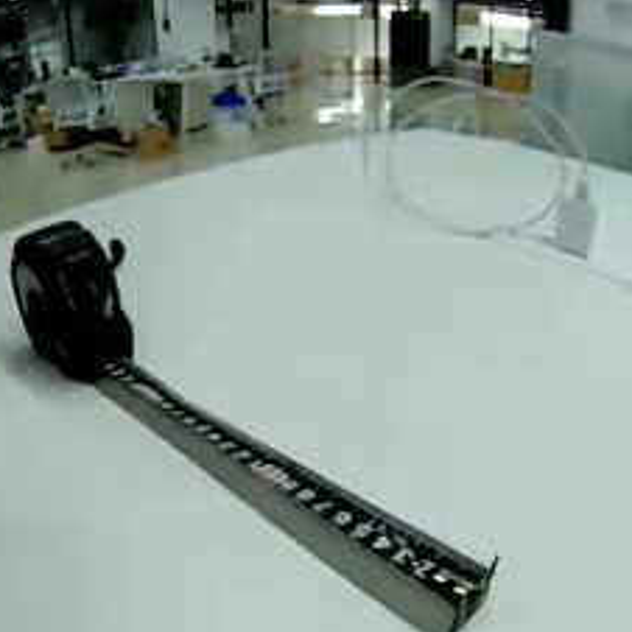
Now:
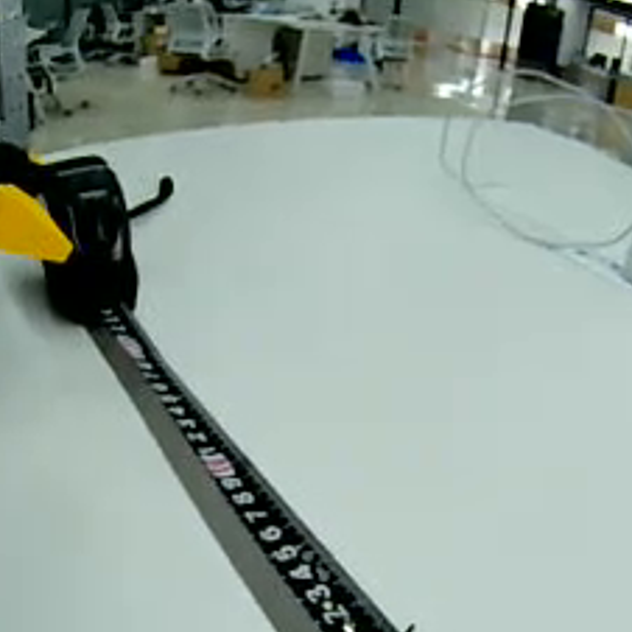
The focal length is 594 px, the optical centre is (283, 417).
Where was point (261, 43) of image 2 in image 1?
[142, 103]
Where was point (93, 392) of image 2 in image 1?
[119, 438]
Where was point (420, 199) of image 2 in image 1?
[355, 215]
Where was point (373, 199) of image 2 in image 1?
[312, 223]
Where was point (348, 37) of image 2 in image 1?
[225, 81]
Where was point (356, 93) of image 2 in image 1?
[242, 134]
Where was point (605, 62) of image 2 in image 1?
[476, 54]
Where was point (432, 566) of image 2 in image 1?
[482, 514]
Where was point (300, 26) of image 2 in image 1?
[178, 79]
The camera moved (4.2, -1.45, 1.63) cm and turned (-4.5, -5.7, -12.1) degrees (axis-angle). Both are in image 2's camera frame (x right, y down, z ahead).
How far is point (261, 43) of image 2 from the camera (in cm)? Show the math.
Match in image 1: (142, 103)
Lens distortion: too large to triangulate
Depth by eye ≈ 378.0 cm
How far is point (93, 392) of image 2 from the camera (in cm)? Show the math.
Match in image 1: (119, 438)
Lens distortion: too large to triangulate
Depth by eye ≈ 27.3 cm
